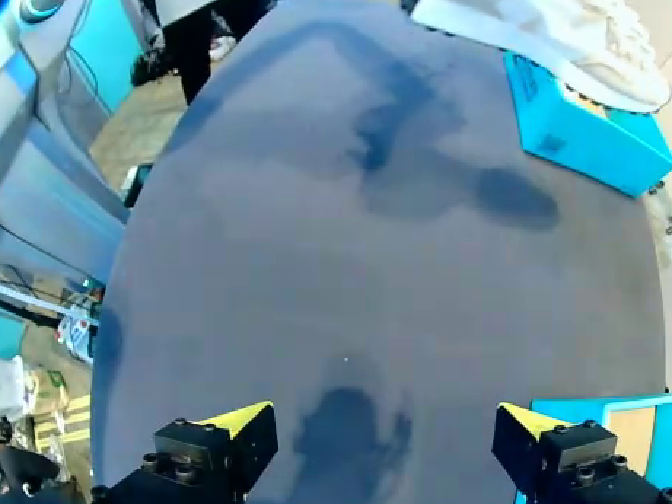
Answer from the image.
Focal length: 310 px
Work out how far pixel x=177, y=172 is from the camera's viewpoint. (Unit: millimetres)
around 467 millimetres
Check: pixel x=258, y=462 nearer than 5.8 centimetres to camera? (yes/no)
no
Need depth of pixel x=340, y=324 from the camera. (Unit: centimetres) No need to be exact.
around 36 centimetres
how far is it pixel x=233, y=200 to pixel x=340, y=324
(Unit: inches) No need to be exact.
around 9 inches
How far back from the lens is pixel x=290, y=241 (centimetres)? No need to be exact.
around 40 centimetres
